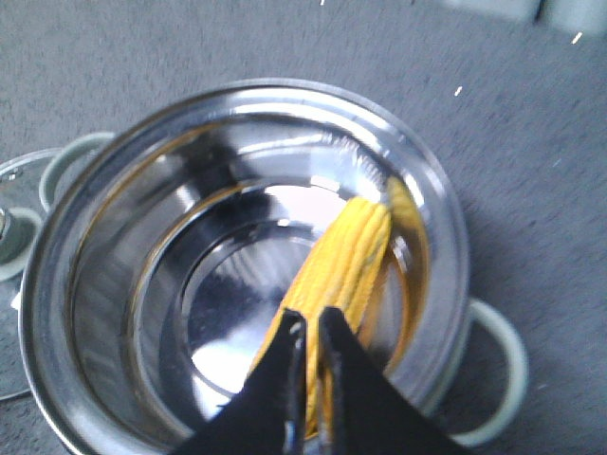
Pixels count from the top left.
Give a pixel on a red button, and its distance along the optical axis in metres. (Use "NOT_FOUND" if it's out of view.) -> NOT_FOUND
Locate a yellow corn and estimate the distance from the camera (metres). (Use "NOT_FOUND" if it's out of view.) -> (x=357, y=251), 0.28 m
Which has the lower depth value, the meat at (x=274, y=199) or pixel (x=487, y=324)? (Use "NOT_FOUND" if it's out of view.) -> NOT_FOUND
